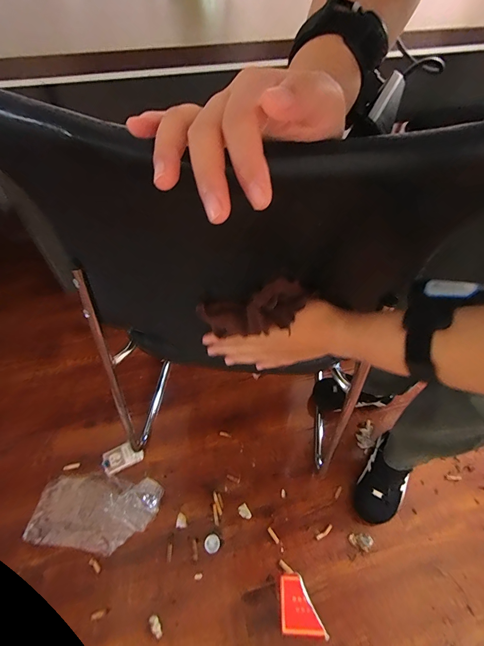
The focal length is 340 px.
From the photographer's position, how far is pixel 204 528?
761 mm

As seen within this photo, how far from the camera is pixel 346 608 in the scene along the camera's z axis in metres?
0.67

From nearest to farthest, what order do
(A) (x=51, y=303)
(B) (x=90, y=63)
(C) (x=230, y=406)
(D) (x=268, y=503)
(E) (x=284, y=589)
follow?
(B) (x=90, y=63), (E) (x=284, y=589), (D) (x=268, y=503), (C) (x=230, y=406), (A) (x=51, y=303)

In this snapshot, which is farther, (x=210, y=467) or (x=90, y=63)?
(x=210, y=467)

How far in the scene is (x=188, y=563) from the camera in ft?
2.37

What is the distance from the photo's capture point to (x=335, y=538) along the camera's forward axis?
2.449 ft

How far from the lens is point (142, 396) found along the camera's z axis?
946 mm

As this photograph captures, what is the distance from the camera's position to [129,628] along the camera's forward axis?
661 mm

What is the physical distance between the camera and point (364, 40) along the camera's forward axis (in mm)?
243

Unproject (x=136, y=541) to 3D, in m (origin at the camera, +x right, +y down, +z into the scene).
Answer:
(-0.232, 0.481, 0.742)

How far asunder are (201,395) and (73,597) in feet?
1.64

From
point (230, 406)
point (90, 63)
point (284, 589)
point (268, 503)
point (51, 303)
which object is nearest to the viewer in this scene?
point (90, 63)

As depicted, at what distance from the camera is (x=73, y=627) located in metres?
0.65

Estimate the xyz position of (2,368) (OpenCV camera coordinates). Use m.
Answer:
(-0.700, 0.132, 0.983)

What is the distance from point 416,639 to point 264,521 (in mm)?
345

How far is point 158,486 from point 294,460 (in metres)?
0.34

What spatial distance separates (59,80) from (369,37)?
572mm

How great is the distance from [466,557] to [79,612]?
805mm

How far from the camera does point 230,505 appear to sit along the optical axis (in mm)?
787

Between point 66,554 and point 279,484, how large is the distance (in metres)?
0.49

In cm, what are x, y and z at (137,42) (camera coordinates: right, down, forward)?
(-29.7, -79.8, 95.7)

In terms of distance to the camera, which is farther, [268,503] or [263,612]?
[268,503]

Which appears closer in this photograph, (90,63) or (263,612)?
(90,63)
